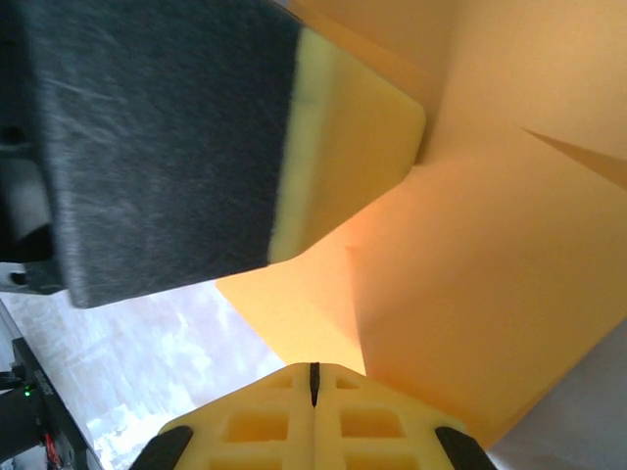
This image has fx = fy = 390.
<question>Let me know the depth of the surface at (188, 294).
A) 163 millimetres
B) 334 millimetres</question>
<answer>A</answer>
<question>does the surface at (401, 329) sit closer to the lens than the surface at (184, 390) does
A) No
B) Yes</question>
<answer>B</answer>
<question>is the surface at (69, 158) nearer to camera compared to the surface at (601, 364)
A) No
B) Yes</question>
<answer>B</answer>
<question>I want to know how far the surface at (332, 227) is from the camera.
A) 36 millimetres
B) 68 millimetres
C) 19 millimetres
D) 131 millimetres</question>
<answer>B</answer>
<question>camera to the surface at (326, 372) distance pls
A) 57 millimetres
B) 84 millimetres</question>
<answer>B</answer>
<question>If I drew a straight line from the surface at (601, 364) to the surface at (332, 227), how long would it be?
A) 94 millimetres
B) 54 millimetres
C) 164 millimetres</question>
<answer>B</answer>
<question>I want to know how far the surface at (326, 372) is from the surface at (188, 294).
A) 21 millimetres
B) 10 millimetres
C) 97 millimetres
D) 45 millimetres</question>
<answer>C</answer>
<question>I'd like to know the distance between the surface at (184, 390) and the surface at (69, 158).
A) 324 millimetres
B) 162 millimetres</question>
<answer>B</answer>
